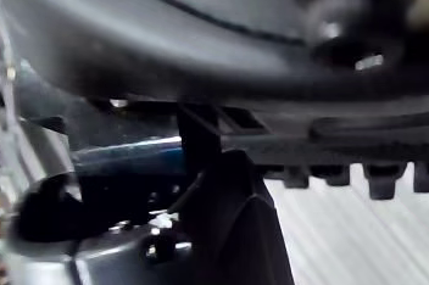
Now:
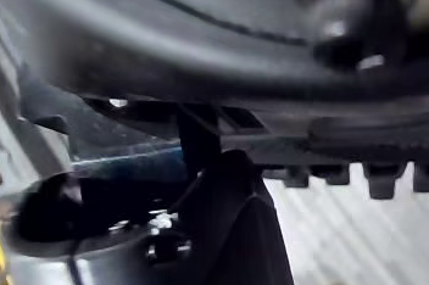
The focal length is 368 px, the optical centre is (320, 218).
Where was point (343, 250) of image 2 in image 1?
[303, 284]
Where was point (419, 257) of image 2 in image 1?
out of view
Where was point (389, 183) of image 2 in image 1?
on the gripper
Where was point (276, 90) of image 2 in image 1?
on the gripper
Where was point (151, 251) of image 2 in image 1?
on the gripper
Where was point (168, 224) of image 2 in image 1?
on the gripper
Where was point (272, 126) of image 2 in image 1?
on the gripper
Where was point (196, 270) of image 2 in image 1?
on the gripper
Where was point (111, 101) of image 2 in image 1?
on the gripper
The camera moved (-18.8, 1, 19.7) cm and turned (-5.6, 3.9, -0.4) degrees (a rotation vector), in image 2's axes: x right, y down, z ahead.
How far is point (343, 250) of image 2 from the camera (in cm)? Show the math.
Same point in image 1: (303, 284)
Lens distortion: small
Corrected for the turn = (303, 284) rotated by (5.6, -3.9, 0.4) degrees = (278, 247)
Disparity in x = 278 − 343 = -65 px
Pixels from centre = 278 − 320 = -42 px
Depth = (focal length × move right − pixels from centre × move ahead) / disparity = (368 × (-18.8) − (-42) × 19.7) / (-65) = (-6918.4 − (-827.4)) / (-65) = -6091 / (-65) = 93.7 cm
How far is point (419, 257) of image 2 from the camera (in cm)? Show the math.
Same point in image 1: out of view, so can't triangulate
Depth by eye ≈ 81.8 cm
